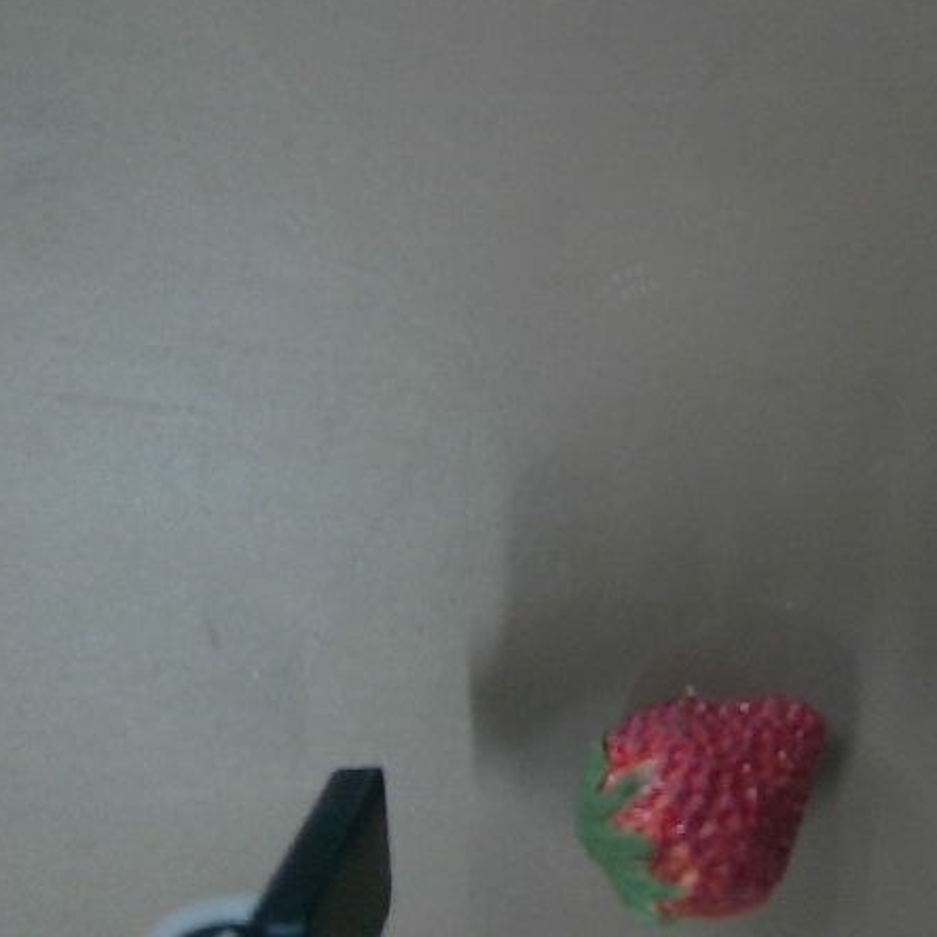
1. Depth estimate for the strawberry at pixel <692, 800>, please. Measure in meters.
About 0.134 m from the camera.
